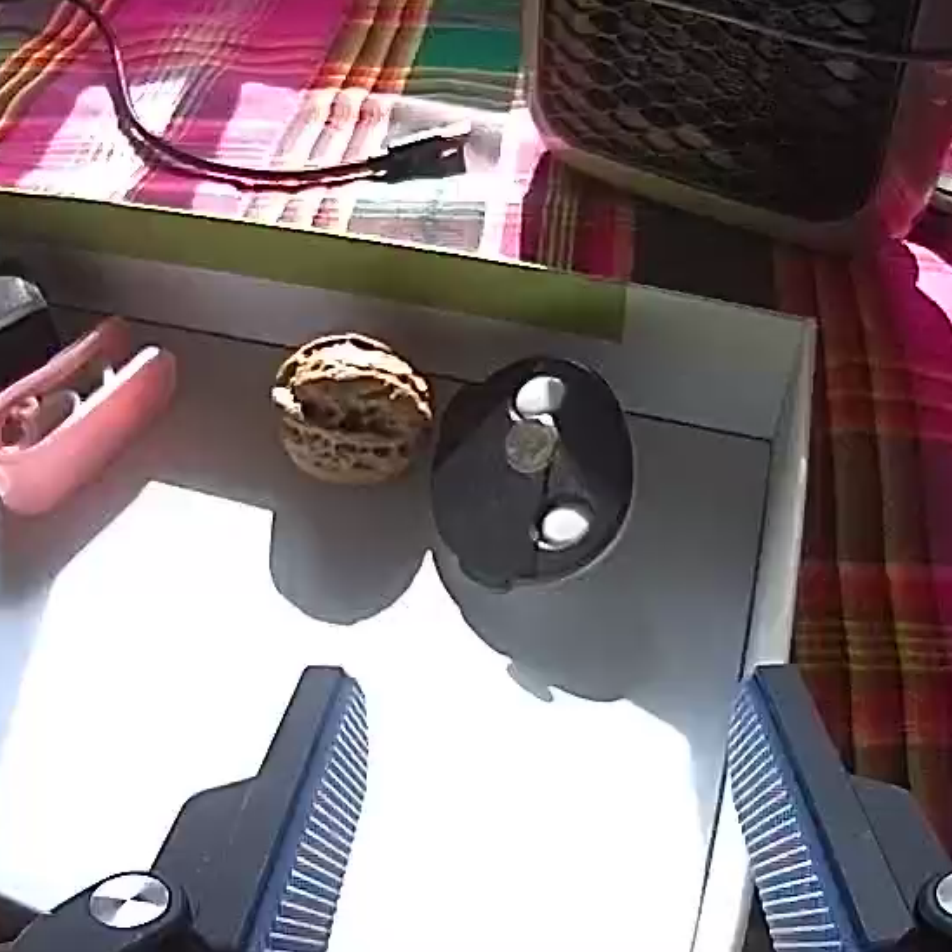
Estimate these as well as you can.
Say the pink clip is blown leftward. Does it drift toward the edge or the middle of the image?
the edge
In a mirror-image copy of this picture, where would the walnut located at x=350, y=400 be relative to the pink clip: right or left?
left
